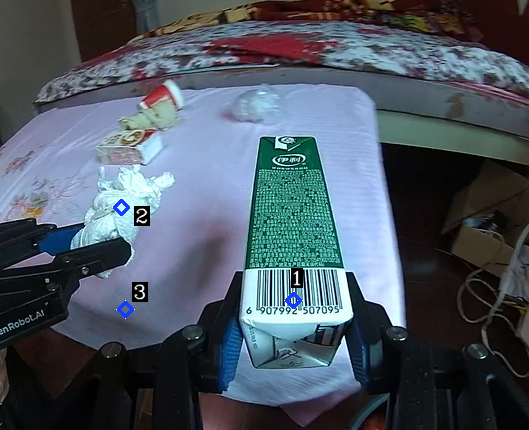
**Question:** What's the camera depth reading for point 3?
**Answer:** 22.3 cm

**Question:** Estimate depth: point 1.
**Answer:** 8.9 cm

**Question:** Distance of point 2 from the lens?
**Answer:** 16.3 cm

